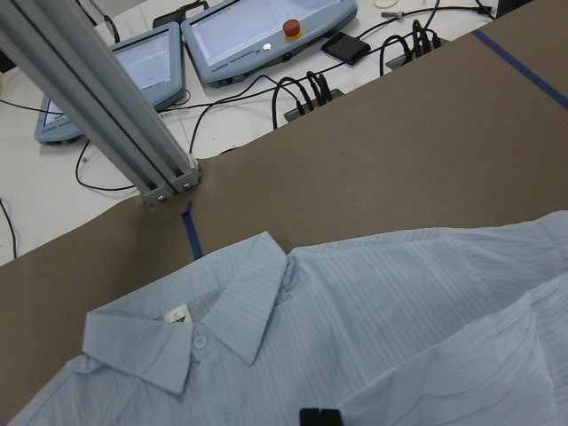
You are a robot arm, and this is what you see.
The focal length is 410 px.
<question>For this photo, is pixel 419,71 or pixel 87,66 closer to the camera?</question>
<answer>pixel 87,66</answer>
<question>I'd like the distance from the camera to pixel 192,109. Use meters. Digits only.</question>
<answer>0.721</answer>
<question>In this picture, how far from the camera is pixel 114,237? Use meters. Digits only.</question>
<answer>0.468</answer>
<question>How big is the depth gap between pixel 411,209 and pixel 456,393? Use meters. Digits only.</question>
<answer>0.101</answer>
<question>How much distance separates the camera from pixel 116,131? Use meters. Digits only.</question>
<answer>0.381</answer>
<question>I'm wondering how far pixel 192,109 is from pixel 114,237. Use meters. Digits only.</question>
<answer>0.329</answer>
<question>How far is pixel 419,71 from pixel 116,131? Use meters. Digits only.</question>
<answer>0.341</answer>
